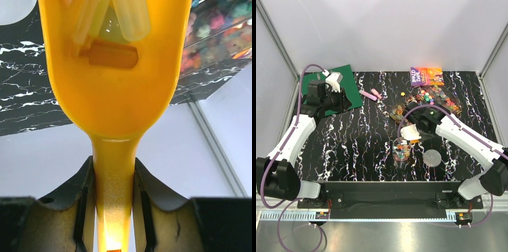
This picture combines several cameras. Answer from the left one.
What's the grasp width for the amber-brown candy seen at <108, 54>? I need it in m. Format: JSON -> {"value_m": 0.010}
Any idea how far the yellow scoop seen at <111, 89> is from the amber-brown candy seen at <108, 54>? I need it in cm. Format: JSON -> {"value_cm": 1.5}
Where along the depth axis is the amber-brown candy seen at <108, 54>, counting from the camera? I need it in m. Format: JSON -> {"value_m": 0.091}
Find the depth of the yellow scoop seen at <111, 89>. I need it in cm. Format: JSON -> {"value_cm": 9.5}
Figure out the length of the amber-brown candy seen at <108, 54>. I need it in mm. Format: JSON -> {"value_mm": 25}
